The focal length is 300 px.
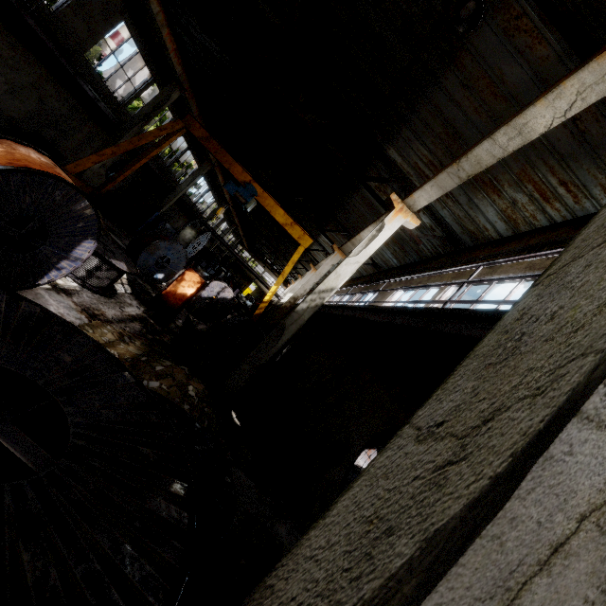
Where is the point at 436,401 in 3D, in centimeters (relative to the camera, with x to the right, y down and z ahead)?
(51, 38, 116)

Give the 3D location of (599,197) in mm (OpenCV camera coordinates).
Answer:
(6437, -2289, 6570)

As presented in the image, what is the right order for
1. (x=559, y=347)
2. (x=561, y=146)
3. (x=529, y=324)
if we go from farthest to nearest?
(x=561, y=146) → (x=529, y=324) → (x=559, y=347)

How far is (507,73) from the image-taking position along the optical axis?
6188mm

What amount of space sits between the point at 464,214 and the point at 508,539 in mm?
11138

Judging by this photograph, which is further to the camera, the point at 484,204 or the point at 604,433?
the point at 484,204

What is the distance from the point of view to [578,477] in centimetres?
76

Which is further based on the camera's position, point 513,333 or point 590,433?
point 513,333

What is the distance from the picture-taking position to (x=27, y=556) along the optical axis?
3.09 ft

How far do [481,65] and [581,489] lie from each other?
27.9 ft

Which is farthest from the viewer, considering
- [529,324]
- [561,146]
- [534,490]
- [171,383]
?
[561,146]

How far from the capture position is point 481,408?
972 mm

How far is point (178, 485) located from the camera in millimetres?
1692

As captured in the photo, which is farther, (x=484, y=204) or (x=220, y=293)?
(x=220, y=293)

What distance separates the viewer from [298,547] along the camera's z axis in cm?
112

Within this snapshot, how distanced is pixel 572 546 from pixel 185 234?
16436 millimetres

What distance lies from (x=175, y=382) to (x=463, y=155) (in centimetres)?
739

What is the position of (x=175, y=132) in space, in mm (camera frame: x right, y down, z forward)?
(-6771, -9087, 16109)

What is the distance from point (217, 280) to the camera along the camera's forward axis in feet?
45.9

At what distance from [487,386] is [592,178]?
8.24 metres

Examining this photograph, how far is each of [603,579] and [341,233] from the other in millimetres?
19118

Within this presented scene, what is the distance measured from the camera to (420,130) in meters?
8.92

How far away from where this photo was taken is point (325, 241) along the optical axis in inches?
967
